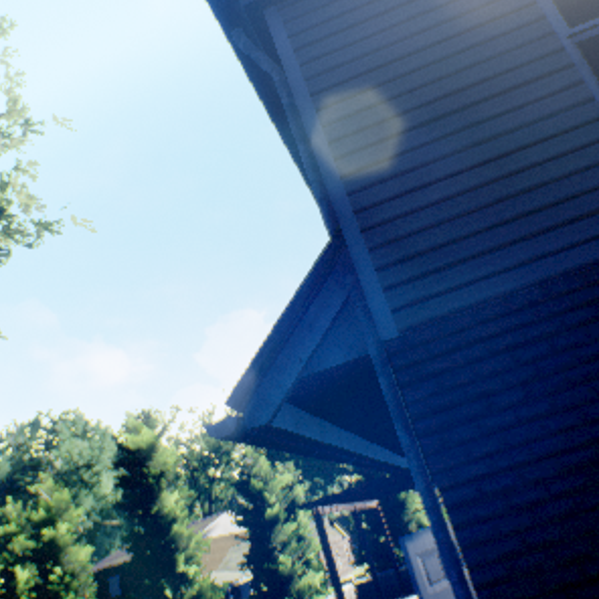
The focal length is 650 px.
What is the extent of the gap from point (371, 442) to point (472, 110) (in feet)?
21.6

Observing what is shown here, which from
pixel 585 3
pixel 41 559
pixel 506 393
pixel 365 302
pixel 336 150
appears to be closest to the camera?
pixel 506 393

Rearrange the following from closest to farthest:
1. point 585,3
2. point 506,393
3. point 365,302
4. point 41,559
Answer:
1. point 506,393
2. point 365,302
3. point 585,3
4. point 41,559

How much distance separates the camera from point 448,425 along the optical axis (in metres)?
4.41

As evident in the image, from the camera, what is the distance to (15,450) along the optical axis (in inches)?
3188

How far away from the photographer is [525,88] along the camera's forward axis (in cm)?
490

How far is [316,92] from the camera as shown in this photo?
5.35 metres

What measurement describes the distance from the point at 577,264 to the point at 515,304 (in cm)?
51

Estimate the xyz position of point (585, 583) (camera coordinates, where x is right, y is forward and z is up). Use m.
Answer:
(1.68, 4.00, -1.65)

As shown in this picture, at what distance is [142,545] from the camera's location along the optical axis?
101 feet

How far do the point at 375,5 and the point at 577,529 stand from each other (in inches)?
169

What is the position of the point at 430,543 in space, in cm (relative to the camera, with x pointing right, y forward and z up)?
(125, 651, -231)

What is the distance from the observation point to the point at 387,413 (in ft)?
26.4

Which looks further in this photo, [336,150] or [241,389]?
[336,150]

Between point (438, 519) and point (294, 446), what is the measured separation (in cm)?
229

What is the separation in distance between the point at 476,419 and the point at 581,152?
207cm

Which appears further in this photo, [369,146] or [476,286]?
[369,146]

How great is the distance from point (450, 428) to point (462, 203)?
1621mm

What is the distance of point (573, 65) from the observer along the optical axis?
4.85 meters

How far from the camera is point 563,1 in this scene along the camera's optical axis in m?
6.78

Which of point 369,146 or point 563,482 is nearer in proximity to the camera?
point 563,482

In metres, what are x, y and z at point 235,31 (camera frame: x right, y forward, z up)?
(-0.59, 5.78, 2.50)

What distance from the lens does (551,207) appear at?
4618mm
